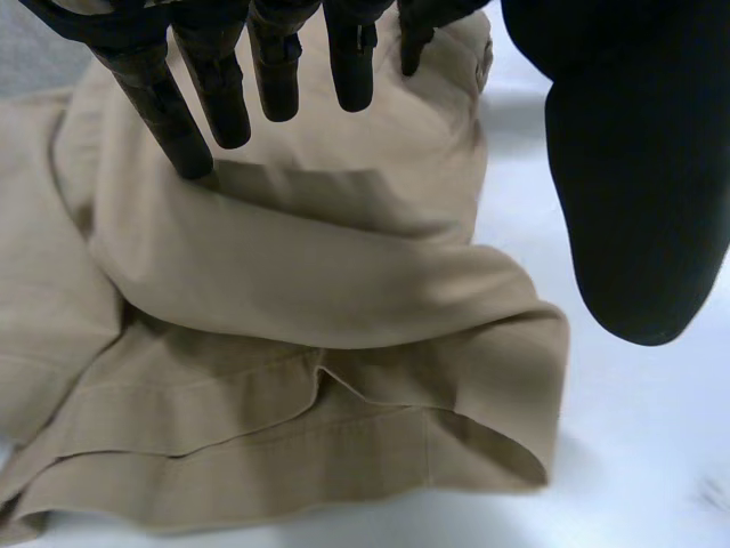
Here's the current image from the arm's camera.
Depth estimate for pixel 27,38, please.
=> It's roughly 48.6 cm from the lens.
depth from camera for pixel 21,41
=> It's about 48.5 cm away.
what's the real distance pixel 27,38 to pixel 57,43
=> approx 2.8 cm
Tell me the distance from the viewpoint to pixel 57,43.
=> I'd estimate 49.3 cm.
